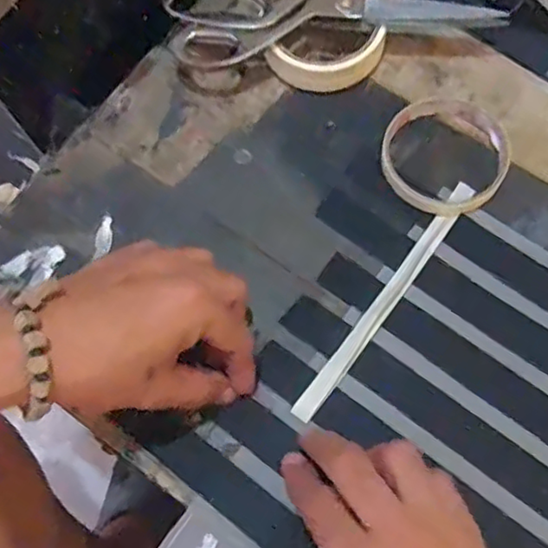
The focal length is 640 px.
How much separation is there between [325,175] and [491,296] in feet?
0.45

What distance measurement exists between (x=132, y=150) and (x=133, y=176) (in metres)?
0.02

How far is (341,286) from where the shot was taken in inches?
15.88

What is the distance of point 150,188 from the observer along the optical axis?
0.44 meters

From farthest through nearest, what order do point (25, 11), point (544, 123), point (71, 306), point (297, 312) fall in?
point (25, 11)
point (544, 123)
point (297, 312)
point (71, 306)

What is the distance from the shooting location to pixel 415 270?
406 mm

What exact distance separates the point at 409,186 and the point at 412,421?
156mm

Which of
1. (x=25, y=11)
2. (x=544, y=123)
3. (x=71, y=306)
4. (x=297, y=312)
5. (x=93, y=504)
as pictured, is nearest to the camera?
(x=71, y=306)

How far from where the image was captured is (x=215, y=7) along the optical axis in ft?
1.58

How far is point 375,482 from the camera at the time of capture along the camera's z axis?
30.4 centimetres

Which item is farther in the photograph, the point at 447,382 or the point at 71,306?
the point at 447,382

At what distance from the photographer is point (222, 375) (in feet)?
1.16

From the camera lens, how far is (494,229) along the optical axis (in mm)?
414

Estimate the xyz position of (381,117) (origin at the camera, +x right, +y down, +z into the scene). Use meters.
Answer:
(0.075, -0.109, 0.448)

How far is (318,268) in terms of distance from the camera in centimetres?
40.9

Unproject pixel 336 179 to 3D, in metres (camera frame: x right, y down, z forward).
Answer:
(0.043, -0.064, 0.436)

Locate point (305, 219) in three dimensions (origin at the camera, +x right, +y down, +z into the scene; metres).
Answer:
(0.021, -0.036, 0.423)

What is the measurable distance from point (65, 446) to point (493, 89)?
58.6 centimetres

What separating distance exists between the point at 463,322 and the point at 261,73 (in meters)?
0.23

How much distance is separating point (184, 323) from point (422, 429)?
0.625ft

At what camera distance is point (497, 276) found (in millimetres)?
408

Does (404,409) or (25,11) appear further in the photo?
(25,11)
